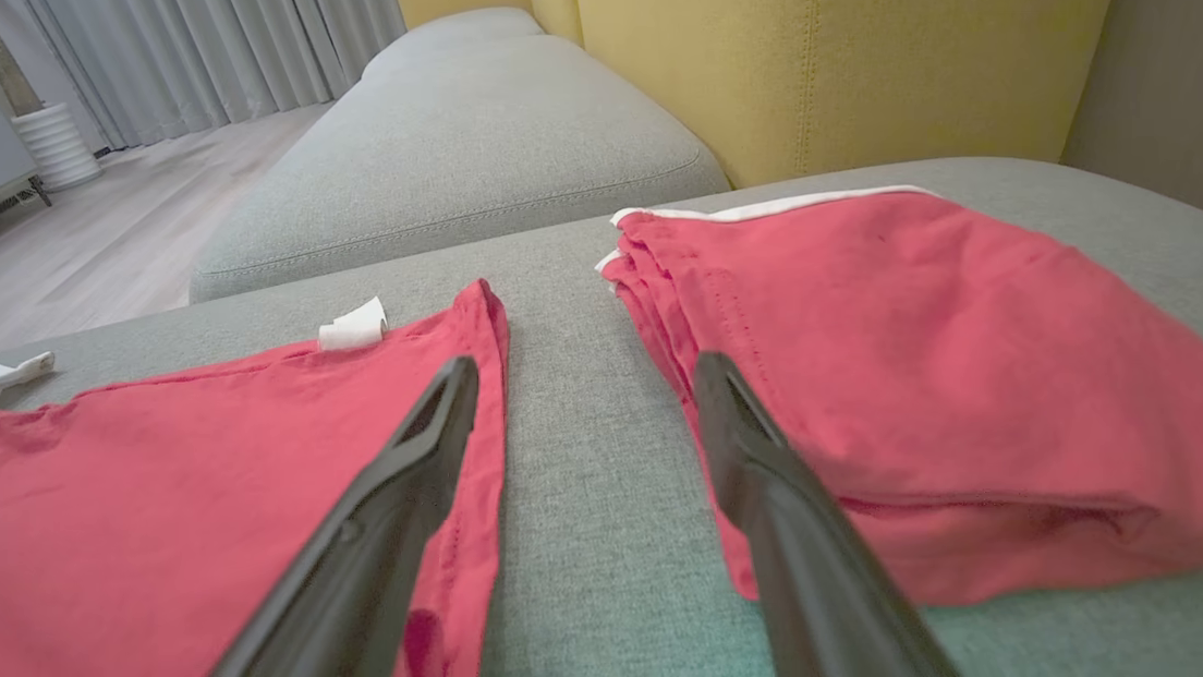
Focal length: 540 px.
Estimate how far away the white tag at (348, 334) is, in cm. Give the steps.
Actual span ≈ 3.0 cm
Opposite edges: (322, 349), (386, 314)
Span in pixels = √((386 - 322)² + (349 - 314)²) = 73 px
Depth = focal length · actual span / span in pixels = 540 · 3.0 / 73 = 22.2 cm
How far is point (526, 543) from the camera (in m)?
0.151
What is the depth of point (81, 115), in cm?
295.1
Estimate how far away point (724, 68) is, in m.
0.537
